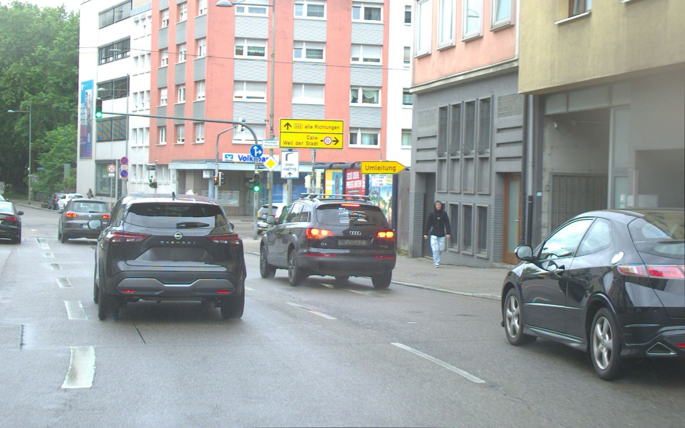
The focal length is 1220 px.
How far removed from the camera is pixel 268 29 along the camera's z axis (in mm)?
79526

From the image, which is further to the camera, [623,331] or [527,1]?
[527,1]

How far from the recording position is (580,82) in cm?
2457

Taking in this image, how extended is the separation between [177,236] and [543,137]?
14928 millimetres

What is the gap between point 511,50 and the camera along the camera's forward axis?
97.5 feet

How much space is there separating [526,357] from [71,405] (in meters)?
4.93

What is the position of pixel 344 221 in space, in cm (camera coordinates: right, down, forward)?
(9, 22, 2275)

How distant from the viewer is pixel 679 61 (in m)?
20.3

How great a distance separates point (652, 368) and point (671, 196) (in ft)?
45.4

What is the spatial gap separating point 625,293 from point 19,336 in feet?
22.9

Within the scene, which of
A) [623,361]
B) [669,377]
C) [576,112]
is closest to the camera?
[669,377]

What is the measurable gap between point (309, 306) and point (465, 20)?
55.9 ft

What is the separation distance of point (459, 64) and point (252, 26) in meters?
46.8

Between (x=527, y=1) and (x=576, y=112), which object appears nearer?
(x=576, y=112)

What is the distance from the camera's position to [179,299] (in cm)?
1452

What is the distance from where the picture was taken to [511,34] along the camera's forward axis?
29693mm

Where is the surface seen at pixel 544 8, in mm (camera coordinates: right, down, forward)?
(4468, -4362, 26687)

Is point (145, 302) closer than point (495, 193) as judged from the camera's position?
Yes

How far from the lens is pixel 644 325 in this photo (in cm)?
943

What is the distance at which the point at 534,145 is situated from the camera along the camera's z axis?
28.3 metres

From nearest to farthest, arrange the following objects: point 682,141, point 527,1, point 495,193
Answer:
point 682,141
point 527,1
point 495,193

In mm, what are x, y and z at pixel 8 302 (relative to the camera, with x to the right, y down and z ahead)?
(-4806, 1342, 17708)

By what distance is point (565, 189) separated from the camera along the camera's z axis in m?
27.8
